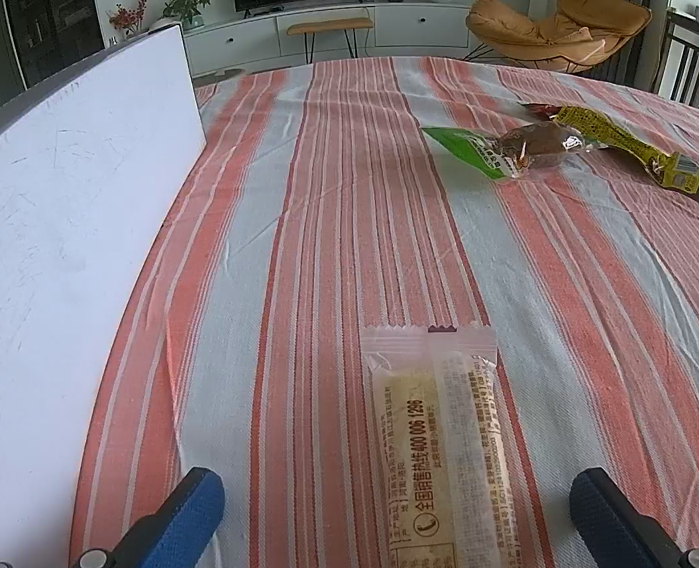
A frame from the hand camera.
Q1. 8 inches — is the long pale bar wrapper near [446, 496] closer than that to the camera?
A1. Yes.

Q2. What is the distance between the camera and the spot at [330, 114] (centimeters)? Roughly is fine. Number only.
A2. 28

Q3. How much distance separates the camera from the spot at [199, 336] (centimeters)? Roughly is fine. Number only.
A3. 15

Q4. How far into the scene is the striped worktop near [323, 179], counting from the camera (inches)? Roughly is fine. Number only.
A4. 8

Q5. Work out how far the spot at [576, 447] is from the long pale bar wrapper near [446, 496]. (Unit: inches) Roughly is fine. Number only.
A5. 2

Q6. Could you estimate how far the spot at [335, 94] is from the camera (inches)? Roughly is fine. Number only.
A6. 12

